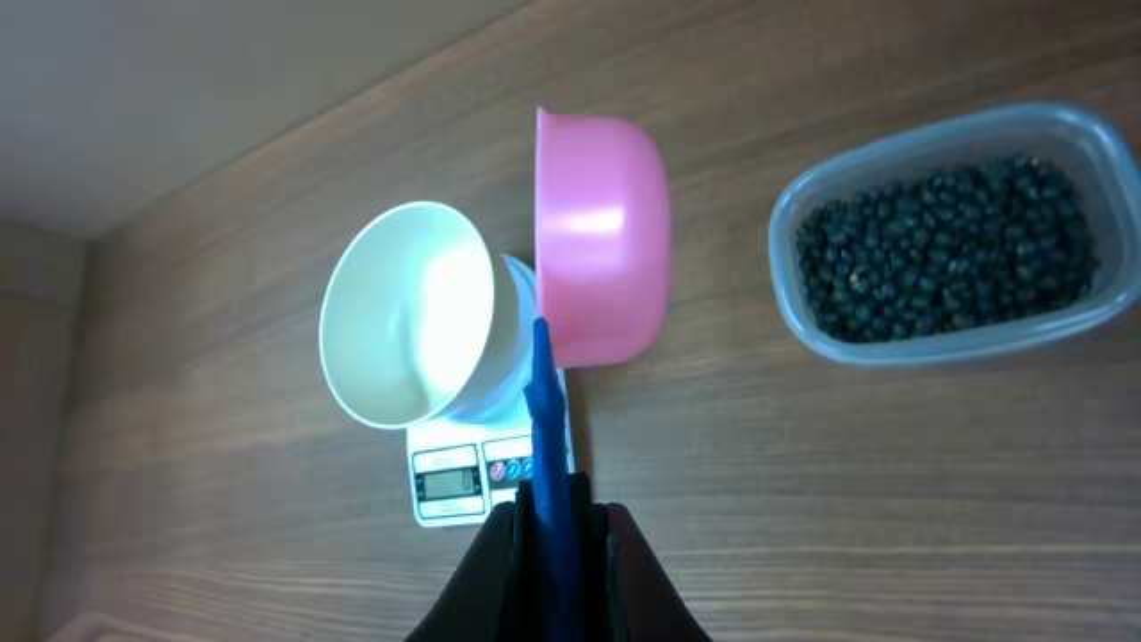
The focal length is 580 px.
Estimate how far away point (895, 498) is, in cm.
33.8
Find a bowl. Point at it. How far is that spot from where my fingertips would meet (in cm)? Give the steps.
Where the fingertips would meet: at (563, 532), depth ≈ 9.5 cm
Bowl: at (1047, 131), depth ≈ 28.2 cm
Ahead = object depth − fingertip depth = 28.2 − 9.5 = 18.7 cm
Right of the fingertips ≈ 23.8 cm
Down from the fingertips ≈ -12.8 cm
Distance = √(ahead² + right² + down²) = √(18.7² + 23.8² + (-12.8)²) = 32.9 cm
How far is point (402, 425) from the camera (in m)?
0.395
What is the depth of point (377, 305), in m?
0.482
